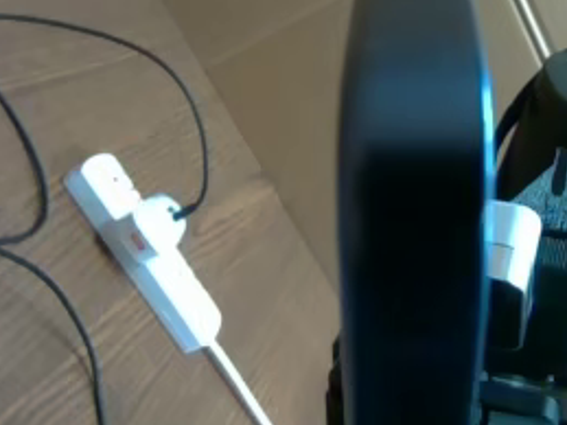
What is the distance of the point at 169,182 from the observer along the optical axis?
0.838 m

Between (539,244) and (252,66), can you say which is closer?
(539,244)

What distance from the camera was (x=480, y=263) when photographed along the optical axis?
5.1 centimetres

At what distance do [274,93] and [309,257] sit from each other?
0.800ft

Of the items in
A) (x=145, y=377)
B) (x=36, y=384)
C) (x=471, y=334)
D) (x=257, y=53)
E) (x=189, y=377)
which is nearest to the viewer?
(x=471, y=334)

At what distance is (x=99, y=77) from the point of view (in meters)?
0.813

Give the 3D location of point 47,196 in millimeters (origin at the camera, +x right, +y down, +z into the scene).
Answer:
(-198, -14, 662)

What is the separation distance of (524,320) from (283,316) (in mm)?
750

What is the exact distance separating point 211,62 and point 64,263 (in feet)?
1.560

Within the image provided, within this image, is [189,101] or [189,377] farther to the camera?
[189,101]

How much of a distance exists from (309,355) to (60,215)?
0.396m

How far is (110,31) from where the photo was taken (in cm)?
87.2

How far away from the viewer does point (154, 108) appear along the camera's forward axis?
2.900 ft

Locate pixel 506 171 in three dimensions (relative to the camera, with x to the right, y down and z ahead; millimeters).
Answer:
(82, -15, 252)

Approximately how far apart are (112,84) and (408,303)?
2.662ft

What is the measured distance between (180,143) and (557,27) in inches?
19.86

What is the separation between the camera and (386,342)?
5.4cm

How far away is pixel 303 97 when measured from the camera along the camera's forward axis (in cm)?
101.4

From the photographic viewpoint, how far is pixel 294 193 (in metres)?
1.064

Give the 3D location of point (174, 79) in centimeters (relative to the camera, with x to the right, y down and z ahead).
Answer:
(-13.4, -16.9, 95.2)

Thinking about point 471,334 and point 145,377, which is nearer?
point 471,334

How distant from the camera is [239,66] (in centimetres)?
102.6

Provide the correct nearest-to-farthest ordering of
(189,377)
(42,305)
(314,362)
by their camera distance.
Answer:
(42,305)
(189,377)
(314,362)
